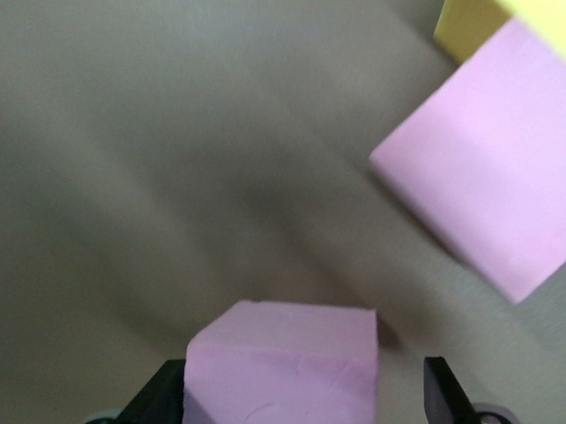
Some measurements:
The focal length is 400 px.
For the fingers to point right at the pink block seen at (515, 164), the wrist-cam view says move up.
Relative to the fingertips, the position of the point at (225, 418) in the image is lower.
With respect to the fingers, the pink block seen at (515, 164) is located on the right.
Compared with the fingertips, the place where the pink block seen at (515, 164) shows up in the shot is higher.
